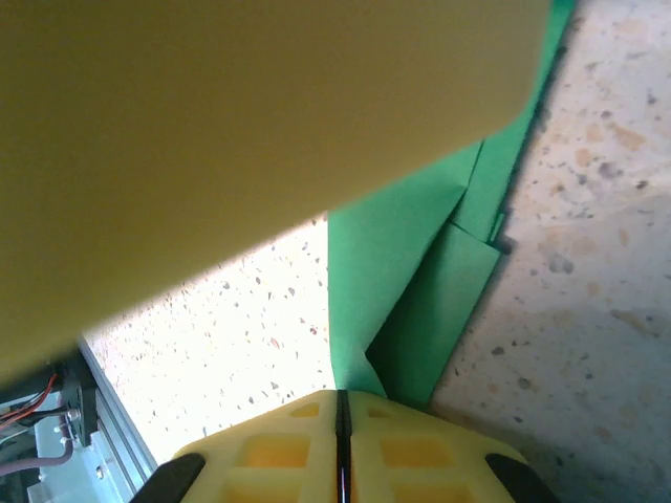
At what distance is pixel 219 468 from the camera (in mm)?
58

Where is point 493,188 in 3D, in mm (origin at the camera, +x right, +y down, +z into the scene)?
(26, -11, 67)

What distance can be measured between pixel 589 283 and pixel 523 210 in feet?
0.048

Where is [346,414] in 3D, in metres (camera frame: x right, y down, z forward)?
(0.002, 0.029, 0.075)

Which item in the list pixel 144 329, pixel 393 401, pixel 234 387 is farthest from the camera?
pixel 144 329

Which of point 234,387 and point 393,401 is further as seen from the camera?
point 234,387

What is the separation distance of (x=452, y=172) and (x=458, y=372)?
0.124 feet

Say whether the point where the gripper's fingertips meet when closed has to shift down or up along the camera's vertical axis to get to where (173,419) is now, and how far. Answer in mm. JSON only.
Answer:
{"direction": "down", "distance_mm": 45}

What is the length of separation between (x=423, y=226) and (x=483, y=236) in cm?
1.1

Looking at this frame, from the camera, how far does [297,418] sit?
7.3 centimetres

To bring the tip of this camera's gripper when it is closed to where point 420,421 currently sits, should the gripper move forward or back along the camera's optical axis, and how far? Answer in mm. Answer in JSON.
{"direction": "back", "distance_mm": 21}

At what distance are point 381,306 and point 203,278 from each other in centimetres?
9.0

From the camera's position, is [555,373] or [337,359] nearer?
[555,373]

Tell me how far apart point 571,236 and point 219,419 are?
0.145 meters

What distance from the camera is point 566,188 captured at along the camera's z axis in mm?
61

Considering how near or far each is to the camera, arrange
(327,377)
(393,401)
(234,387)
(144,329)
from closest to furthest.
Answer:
1. (393,401)
2. (327,377)
3. (234,387)
4. (144,329)

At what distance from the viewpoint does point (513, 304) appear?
6.9 centimetres

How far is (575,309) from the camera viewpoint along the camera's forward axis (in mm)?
62

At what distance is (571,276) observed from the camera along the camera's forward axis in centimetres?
6.2

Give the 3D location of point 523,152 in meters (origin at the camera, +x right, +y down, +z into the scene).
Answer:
(0.029, -0.016, 0.064)

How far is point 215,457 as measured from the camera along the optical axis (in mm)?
61

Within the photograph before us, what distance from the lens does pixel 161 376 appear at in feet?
0.659

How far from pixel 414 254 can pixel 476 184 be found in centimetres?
1.7

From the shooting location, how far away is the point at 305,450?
0.219ft

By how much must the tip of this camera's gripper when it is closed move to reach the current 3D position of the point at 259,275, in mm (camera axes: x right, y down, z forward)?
(-25, -29, 31)

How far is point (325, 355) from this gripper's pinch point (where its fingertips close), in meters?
0.017
